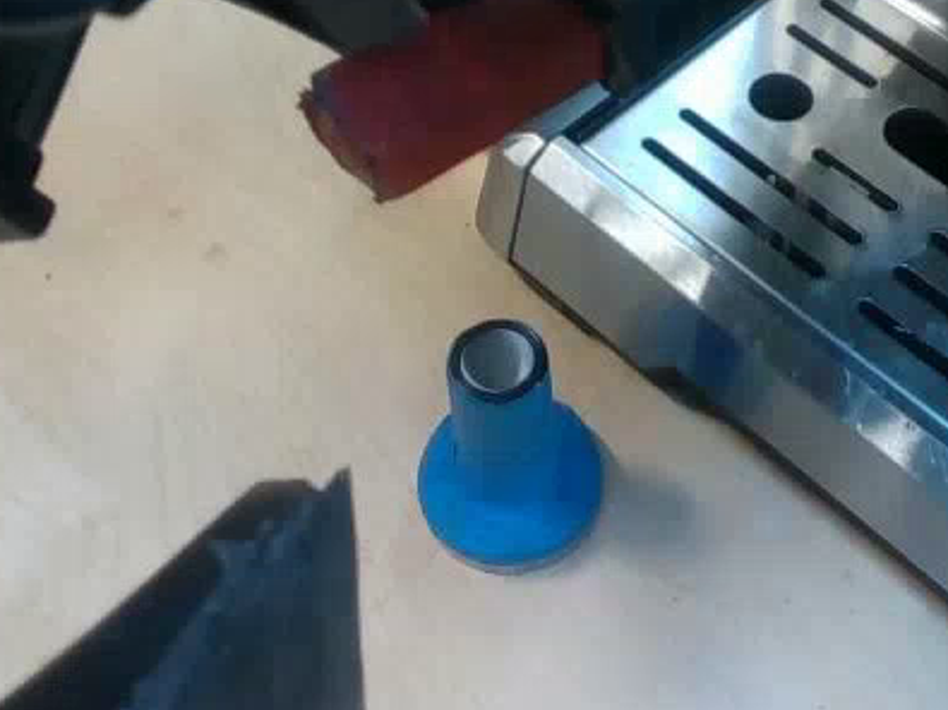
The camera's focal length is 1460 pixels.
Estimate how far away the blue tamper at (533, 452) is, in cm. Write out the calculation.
Real size ~ 4.7 cm
Edges: (437, 428), (602, 470)
Size in pixels = sqrt((602 - 437)**2 + (470 - 428)**2) = 170 px
Distance = focal length * real size / size in pixels = 1460 * 4.7 / 170 = 40.4 cm
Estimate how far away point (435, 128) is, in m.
0.228
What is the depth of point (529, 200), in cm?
42.0
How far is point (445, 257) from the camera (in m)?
0.460
